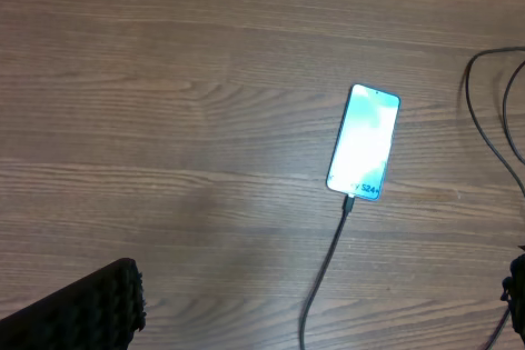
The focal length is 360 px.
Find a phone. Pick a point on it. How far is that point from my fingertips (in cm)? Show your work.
Where the fingertips would meet: pixel (311, 278), depth: about 9.5 cm
Phone: pixel (360, 159), depth: about 50.8 cm
Forward = object depth - fingertip depth = 50.8 - 9.5 = 41.3 cm
Right of the fingertips: about 6.4 cm
Down from the fingertips: about -2.1 cm
Distance = sqrt(forward^2 + right^2 + down^2) = sqrt(41.3^2 + 6.4^2 + (-2.1)^2) = 41.8 cm
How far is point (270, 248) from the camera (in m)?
0.478
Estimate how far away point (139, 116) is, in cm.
48.1
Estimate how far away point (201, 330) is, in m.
0.449
